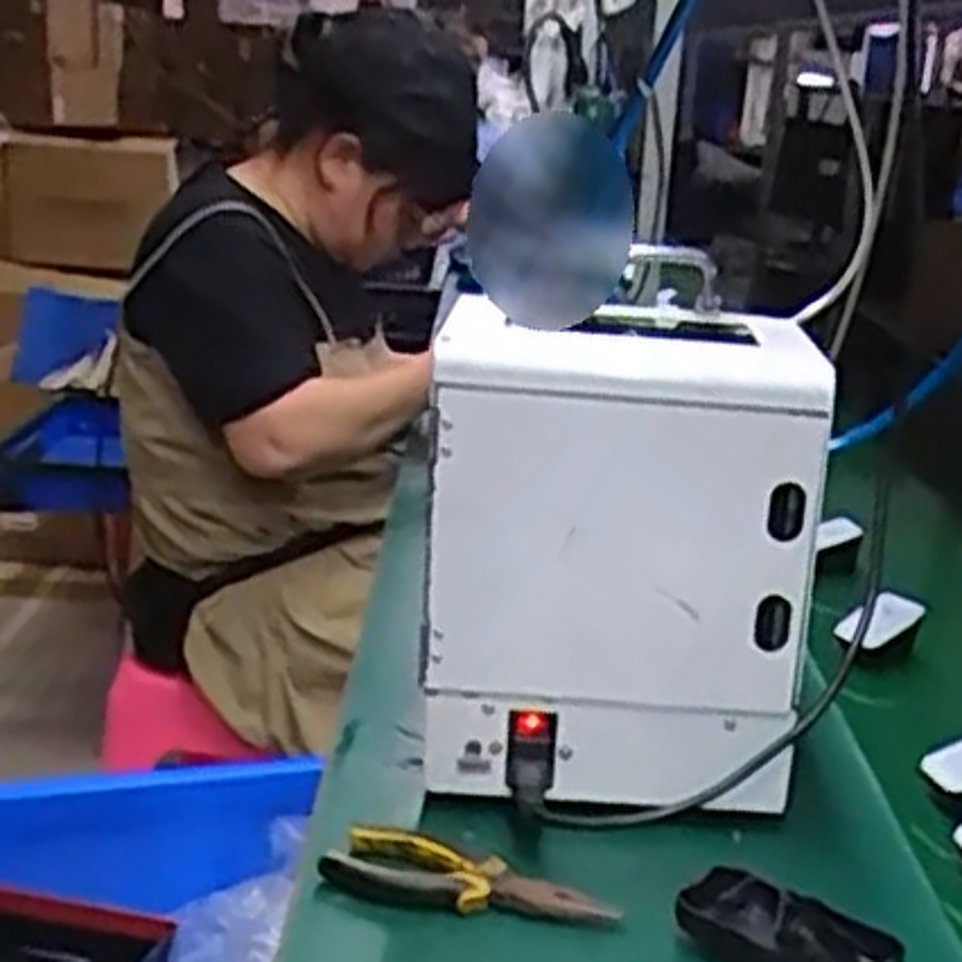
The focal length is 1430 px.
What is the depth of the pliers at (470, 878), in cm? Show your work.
Edges: (318, 873), (621, 913)
Actual size parallel to the image plane ≈ 15.8 cm
Apparent size = √((621 - 318)² + (913 - 873)²) = 306 px
Depth = focal length × actual size / apparent size = 1430 × 15.8 / 306 = 73.8 cm
